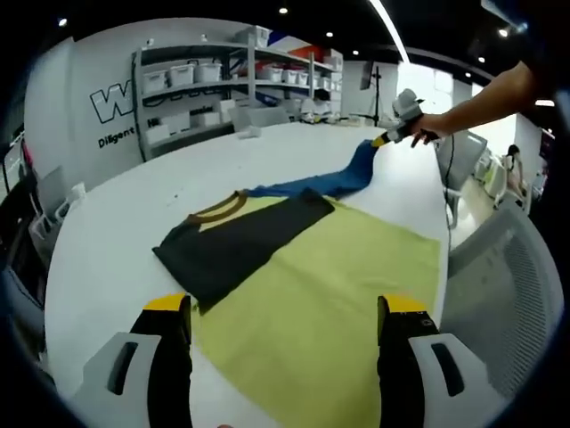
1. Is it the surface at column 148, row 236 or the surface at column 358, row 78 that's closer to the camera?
surface at column 148, row 236
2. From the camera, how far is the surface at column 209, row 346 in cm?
15
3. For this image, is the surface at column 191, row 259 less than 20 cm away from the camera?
no
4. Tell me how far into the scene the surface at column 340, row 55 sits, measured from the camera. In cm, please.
373
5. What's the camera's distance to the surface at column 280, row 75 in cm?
251
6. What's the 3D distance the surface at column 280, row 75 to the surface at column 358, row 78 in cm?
294
